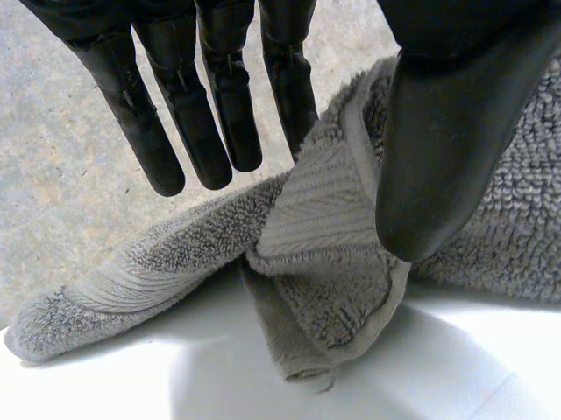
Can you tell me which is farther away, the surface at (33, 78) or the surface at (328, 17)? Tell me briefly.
The more distant is the surface at (328, 17).
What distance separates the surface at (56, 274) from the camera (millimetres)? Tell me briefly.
Close to 513 millimetres.
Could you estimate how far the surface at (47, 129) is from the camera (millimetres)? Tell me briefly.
I'd say 500 millimetres.
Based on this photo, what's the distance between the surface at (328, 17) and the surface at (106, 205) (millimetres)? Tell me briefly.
Somewhere around 541 millimetres.
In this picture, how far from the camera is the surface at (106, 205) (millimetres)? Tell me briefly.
Around 536 millimetres.
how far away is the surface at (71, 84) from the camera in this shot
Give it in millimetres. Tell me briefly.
Depth: 509 millimetres.
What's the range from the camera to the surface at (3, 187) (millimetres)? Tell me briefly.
The camera is 483 millimetres from the surface at (3, 187).
